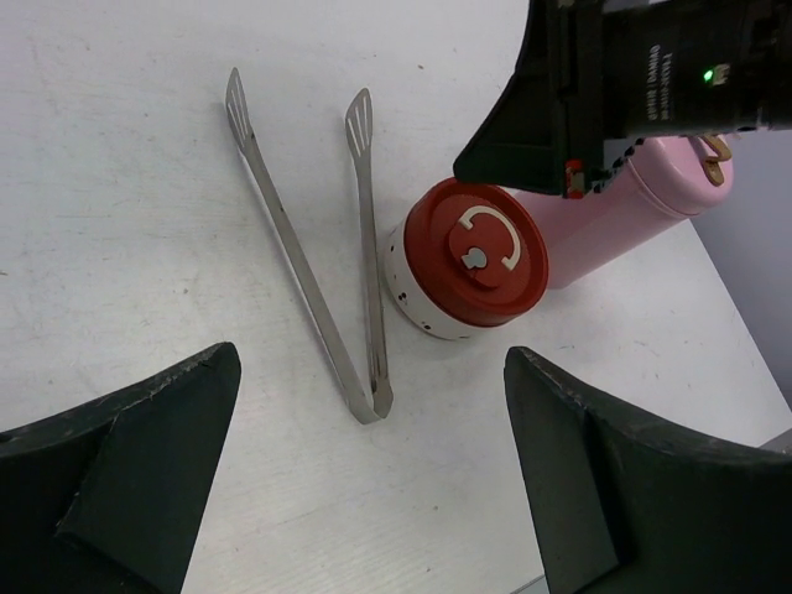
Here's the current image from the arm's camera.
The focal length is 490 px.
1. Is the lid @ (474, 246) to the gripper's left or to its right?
right
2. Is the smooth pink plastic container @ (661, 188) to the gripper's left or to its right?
right
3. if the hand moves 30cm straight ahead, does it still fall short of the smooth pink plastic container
Nope
